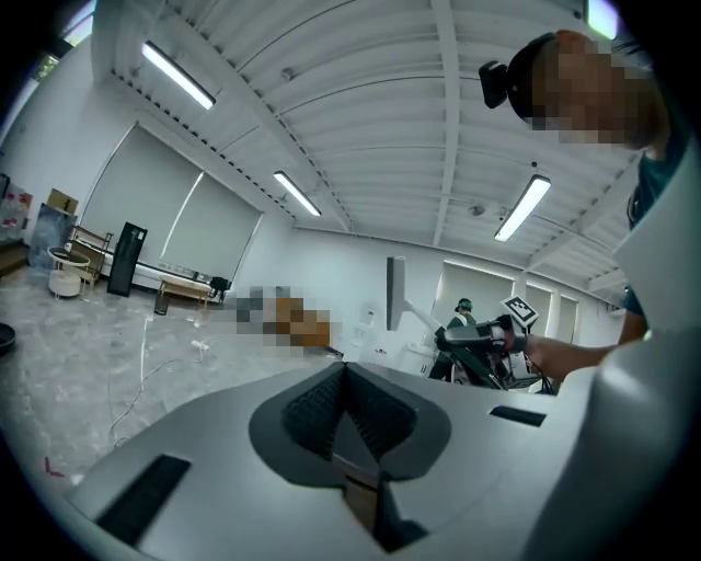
When you look at this picture and think about how far things are from the camera, which would you say is nearer, the surface at [371, 332] or the surface at [333, 271]?
Options: the surface at [333, 271] | the surface at [371, 332]
the surface at [371, 332]
distance camera the surface at [416, 186]
Options: 13.9 feet | 58.3 feet | 6.8 feet | 28.5 feet
6.8 feet
Which is closer: the surface at [359, 282], the surface at [296, 251]?
Options: the surface at [359, 282] | the surface at [296, 251]
the surface at [359, 282]
The surface at [284, 205] — depth?
Options: 6.3 feet | 13.5 feet
13.5 feet
How far into the scene is the surface at [280, 175], counting from the camera?
Options: 7.1 feet | 14.8 feet
7.1 feet
How far apart are the surface at [333, 271] and the surface at [359, 282] in real space, point to point?
Options: 2.4 feet | 3.6 feet
2.4 feet
